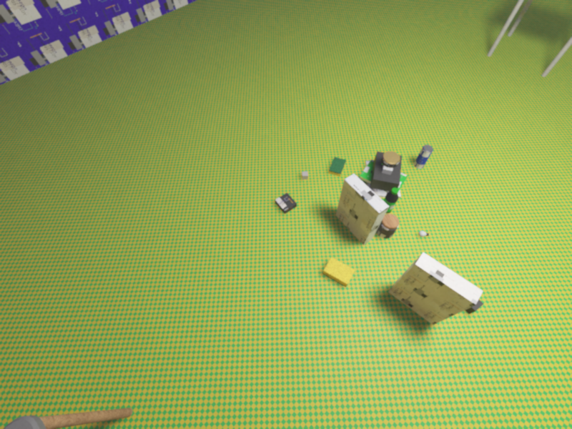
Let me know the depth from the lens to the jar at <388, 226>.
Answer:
Roughly 1.25 meters.
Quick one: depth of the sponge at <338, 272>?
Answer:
Roughly 1.21 meters.
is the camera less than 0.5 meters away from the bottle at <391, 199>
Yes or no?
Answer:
No.
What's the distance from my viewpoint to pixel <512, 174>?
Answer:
Roughly 1.52 meters.
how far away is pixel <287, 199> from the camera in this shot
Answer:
Roughly 1.43 meters.
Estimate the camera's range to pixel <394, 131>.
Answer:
Roughly 1.71 meters.
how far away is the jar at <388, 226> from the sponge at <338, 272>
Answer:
Roughly 0.30 meters.
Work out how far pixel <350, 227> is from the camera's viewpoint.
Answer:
Roughly 1.33 meters.
